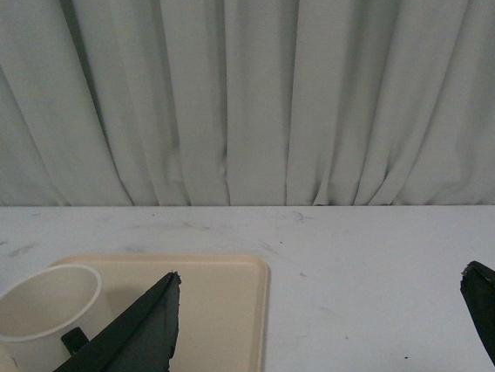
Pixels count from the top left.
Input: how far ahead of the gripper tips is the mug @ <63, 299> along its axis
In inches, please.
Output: About 7.8 inches along the axis.
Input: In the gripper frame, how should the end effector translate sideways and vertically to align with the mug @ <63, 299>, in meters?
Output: The gripper should go 0.249 meters left and 0.220 meters down.
